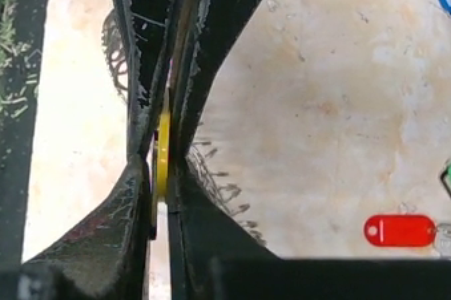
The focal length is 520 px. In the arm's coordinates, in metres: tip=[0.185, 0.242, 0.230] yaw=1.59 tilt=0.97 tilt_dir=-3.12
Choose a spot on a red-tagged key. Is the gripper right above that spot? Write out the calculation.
Red-tagged key: at (386, 231)
Spot straight below the gripper: (172, 157)
Offset right in the picture ~ 0.148 m
Offset up in the picture ~ -0.051 m
Picture right, in the arm's axes = (cos(yaw), sin(yaw)) = (cos(1.59), sin(1.59)) = (-0.019, 1.000)
Picture up, in the arm's axes = (-sin(yaw), cos(yaw)) = (-1.000, -0.019)
Move = offset right * picture right + offset up * picture up = 0.148 * (-0.019, 1.000) + (-0.051) * (-1.000, -0.019) = (0.048, 0.149) m
New position = tip + move = (0.185, 0.242) + (0.048, 0.149) = (0.233, 0.391) m
Length of the move = sqrt(0.048**2 + 0.149**2) = 0.157 m
Lined up (within 0.02 m)? 0.157 >= 0.02, so no
